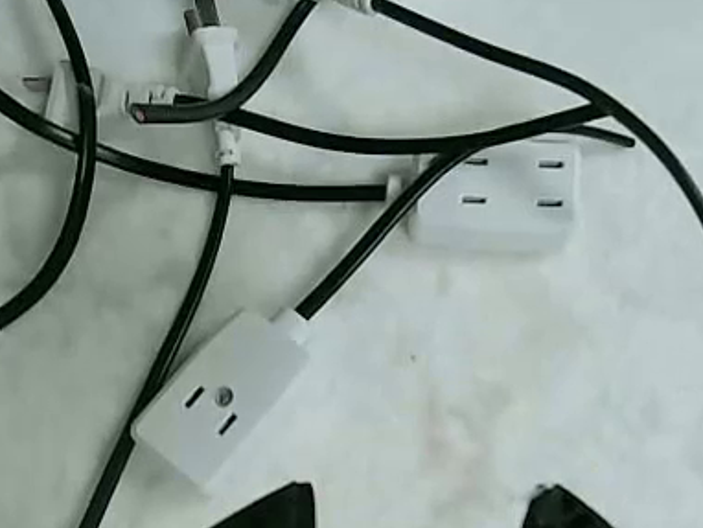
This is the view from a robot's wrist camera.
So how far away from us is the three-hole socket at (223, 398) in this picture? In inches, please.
9.0in

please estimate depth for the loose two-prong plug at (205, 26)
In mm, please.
251mm

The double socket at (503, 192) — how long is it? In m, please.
0.044m

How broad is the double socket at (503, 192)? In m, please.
0.030m

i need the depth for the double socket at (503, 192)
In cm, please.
23.8cm

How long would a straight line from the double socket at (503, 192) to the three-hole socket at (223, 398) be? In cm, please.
9.9cm

